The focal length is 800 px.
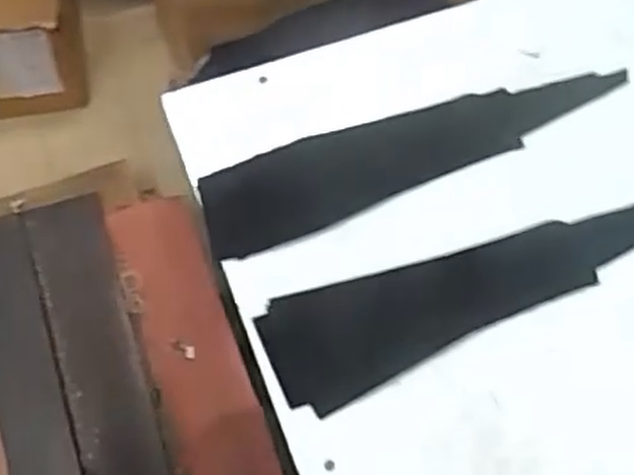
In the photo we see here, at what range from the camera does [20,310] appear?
145.3cm

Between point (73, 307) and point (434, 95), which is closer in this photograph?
point (434, 95)

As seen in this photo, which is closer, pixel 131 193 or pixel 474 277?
pixel 474 277

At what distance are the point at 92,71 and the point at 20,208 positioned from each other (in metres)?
0.396

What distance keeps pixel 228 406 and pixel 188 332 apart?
0.152 meters

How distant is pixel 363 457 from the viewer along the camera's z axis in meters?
0.754

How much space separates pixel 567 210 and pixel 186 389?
82.2cm

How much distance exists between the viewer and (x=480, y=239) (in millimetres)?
846

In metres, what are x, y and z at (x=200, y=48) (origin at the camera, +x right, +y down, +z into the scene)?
(-0.196, -0.320, 1.350)

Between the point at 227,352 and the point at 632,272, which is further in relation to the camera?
the point at 227,352

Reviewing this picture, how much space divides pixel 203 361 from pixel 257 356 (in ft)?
2.210

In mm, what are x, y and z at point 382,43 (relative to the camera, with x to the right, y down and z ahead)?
(74, -221, 915)

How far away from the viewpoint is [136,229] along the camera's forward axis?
5.012 feet

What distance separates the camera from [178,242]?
151.9 cm

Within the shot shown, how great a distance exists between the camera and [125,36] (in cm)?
182.3

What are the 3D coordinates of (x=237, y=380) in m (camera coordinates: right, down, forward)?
(-0.142, 0.255, 1.432)

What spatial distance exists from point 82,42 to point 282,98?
1117 millimetres

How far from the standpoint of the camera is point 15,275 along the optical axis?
4.847ft

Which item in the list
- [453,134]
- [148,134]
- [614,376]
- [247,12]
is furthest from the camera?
[148,134]

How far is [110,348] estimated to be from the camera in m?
1.452

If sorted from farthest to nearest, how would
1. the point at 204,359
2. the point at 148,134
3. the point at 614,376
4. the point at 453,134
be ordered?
1. the point at 148,134
2. the point at 204,359
3. the point at 453,134
4. the point at 614,376

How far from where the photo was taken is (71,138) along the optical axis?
171.8 centimetres

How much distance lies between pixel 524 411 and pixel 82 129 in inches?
49.10
